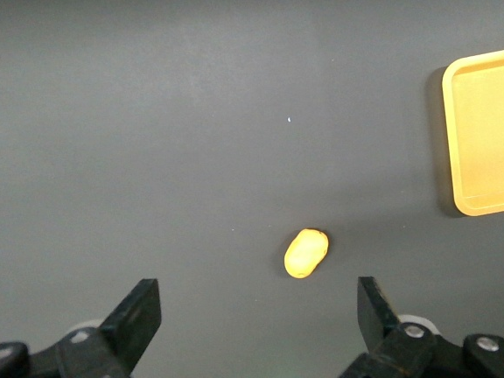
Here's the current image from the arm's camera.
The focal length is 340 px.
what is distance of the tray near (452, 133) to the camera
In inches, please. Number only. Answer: 21.7
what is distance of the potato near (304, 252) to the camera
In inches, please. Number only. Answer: 22.8
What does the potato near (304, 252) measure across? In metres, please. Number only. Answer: 0.061
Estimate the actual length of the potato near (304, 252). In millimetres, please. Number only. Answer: 92
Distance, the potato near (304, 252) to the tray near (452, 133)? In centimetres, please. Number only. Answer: 31.3
